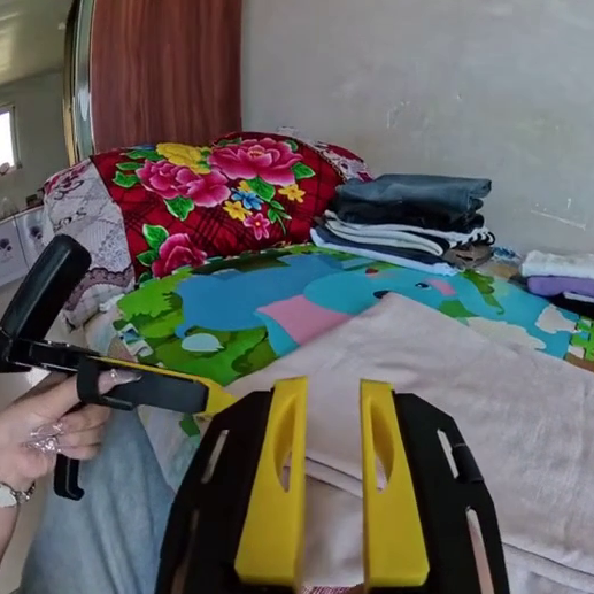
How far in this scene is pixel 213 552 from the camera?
0.052 m

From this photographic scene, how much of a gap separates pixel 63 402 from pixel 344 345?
0.288m

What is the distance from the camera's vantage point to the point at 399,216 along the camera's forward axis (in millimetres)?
749

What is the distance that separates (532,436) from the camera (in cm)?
20.8

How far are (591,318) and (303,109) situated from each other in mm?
1380

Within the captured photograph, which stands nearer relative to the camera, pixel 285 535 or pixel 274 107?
pixel 285 535

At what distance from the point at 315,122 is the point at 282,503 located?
1548 millimetres

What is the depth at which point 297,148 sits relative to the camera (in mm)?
1092

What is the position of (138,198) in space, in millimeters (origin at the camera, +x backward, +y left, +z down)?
(-742, 380, -253)

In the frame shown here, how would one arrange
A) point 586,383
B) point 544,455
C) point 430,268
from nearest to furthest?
point 544,455, point 586,383, point 430,268

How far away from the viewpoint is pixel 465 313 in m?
0.506

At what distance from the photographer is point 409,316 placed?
0.417m

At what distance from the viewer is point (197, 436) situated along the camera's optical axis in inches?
11.16

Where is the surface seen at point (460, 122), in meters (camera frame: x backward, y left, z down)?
(-0.936, -0.506, -0.611)

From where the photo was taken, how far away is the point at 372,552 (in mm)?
50

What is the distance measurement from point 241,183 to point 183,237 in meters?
0.301

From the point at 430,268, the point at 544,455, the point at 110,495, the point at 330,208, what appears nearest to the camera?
the point at 544,455

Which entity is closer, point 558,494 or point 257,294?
point 558,494

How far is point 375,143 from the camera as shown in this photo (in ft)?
3.913

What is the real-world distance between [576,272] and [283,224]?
717 mm

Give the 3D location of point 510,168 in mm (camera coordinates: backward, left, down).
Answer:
(-856, -637, -444)

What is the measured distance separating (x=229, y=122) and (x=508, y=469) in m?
1.836
